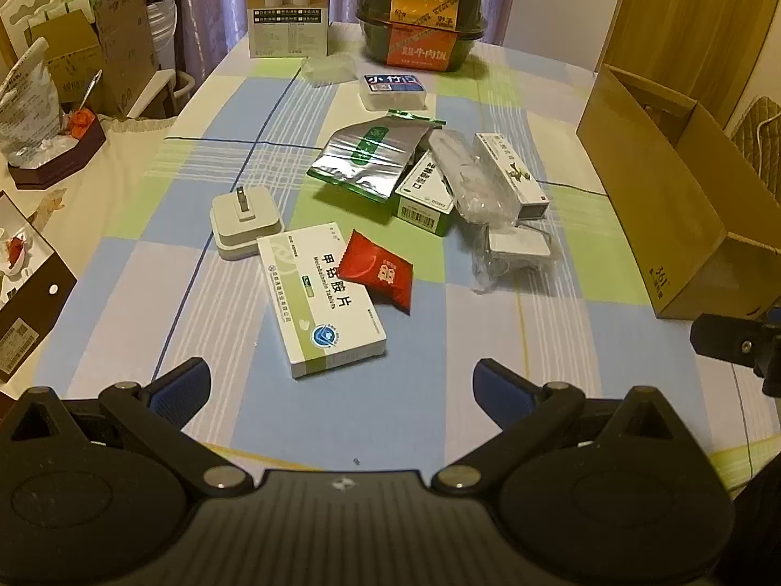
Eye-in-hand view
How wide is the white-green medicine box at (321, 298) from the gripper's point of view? About 6.8 cm.
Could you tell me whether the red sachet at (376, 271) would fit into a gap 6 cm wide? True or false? True.
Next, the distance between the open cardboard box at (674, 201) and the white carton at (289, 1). About 58.6 cm.
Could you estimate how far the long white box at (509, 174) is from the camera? About 40.6 cm.
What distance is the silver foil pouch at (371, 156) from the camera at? About 38.3 cm.
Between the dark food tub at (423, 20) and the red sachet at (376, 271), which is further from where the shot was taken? The dark food tub.
